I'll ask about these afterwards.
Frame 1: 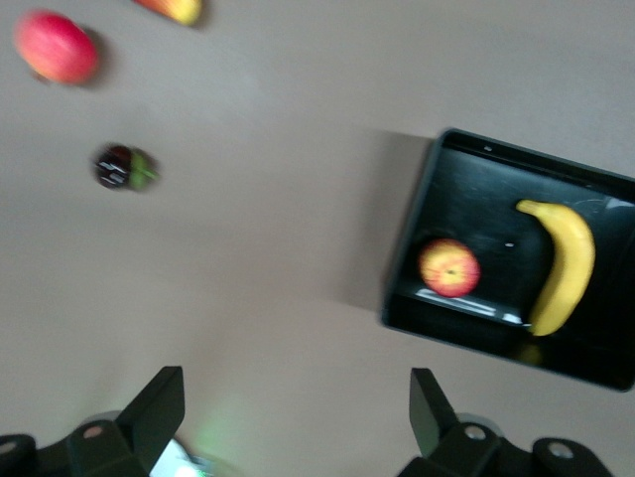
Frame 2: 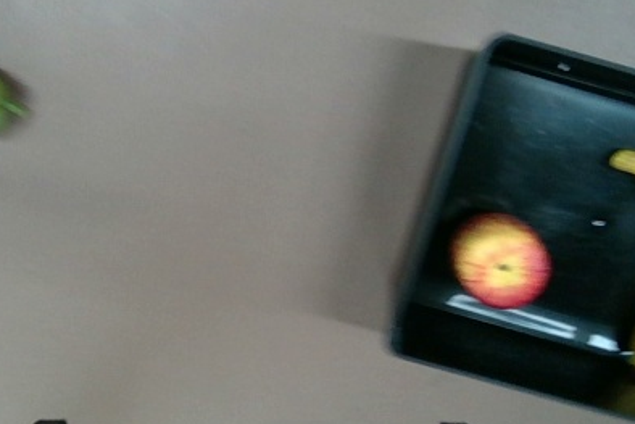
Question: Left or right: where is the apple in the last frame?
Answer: Right

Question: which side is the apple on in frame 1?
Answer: Right

